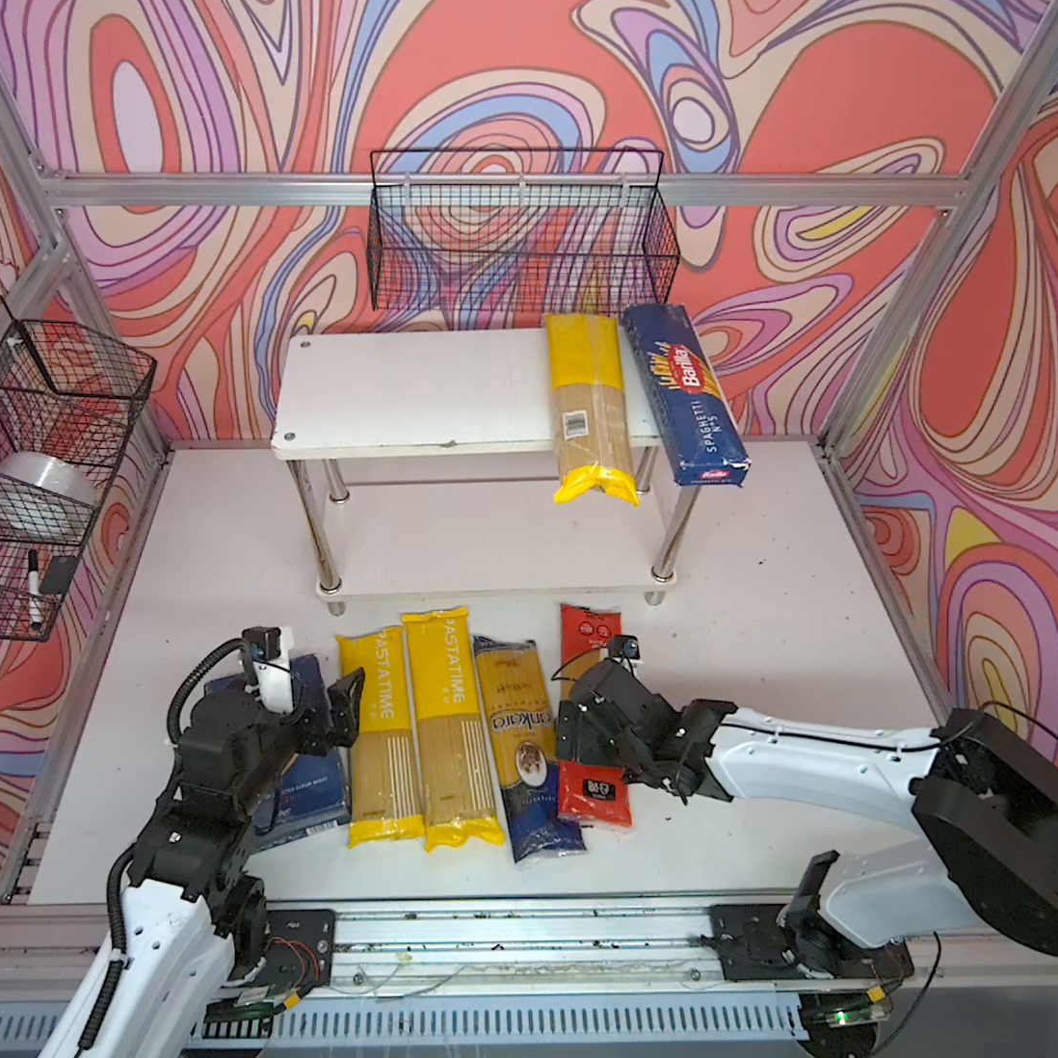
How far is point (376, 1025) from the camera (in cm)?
70.9
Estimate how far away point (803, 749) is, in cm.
54.9
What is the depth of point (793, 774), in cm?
55.0
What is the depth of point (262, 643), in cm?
69.1
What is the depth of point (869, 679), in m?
0.965
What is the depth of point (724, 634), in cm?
100.5
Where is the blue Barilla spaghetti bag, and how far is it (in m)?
(701, 457), 0.688 m
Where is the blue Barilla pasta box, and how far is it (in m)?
(311, 792), 0.789 m
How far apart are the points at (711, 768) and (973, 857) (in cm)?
20.1
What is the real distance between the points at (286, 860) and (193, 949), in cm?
26.7
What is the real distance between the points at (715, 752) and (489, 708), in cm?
35.8
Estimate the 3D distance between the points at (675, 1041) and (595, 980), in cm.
9.1
